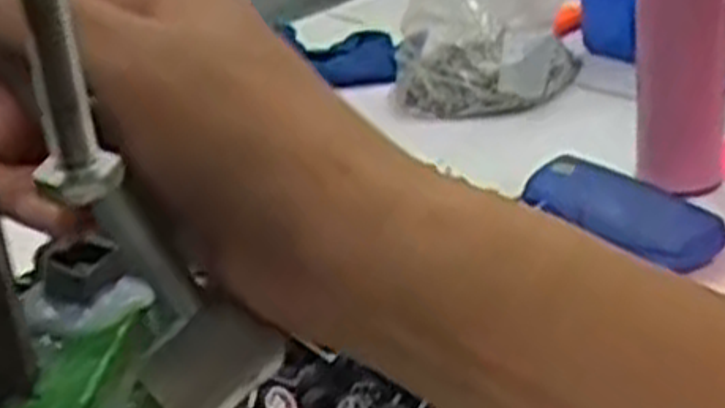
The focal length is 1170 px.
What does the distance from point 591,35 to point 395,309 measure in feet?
2.94

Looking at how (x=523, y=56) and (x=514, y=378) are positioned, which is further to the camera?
(x=523, y=56)

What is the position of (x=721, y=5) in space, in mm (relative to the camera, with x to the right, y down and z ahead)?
(247, -137, 789)

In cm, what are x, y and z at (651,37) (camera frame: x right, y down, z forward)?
(21.2, -12.2, 84.4)

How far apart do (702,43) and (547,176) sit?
0.471ft

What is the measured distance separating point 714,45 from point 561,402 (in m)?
0.59

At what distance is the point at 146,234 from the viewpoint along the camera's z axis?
0.955 feet

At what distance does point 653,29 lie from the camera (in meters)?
0.84

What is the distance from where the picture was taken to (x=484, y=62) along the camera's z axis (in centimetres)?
100.7

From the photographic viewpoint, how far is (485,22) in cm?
100.3

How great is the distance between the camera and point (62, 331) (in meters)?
0.22

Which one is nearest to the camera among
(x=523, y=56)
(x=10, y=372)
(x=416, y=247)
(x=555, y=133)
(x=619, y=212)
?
(x=10, y=372)

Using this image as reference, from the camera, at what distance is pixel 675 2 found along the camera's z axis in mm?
807

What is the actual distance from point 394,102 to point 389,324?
76.1cm

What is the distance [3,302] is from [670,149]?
2.396 feet

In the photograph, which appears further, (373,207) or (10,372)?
(373,207)

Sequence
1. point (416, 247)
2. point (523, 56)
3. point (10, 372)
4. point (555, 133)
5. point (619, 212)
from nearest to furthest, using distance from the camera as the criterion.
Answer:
point (10, 372) → point (416, 247) → point (619, 212) → point (523, 56) → point (555, 133)

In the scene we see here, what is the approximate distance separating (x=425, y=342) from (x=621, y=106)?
837mm

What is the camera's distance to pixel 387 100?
3.391 feet

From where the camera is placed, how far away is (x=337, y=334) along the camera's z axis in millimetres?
284

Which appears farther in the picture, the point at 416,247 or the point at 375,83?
the point at 375,83

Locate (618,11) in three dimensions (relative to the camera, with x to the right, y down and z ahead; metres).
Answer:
(0.236, -0.177, 1.064)

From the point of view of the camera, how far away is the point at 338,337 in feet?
0.93
